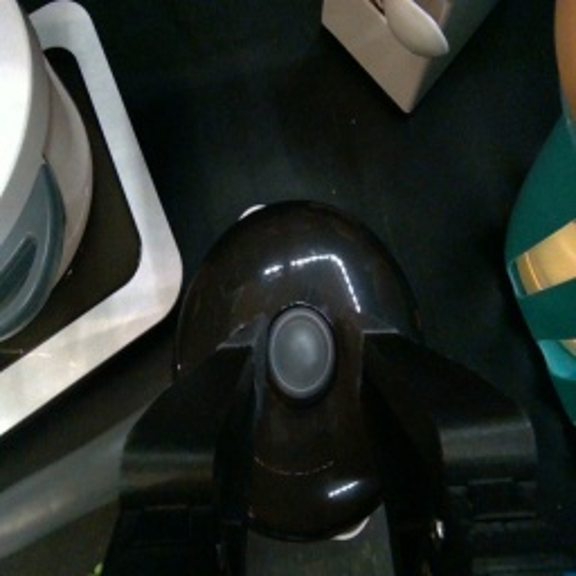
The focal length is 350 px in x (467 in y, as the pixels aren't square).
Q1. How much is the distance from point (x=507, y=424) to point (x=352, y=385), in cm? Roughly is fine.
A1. 6 cm

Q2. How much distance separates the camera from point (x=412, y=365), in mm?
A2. 95 mm

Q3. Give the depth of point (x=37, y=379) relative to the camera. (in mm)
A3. 159 mm

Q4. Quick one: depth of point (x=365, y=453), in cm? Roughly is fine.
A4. 13 cm

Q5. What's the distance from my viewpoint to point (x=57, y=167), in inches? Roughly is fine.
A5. 5 in

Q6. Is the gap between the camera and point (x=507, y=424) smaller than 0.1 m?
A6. Yes

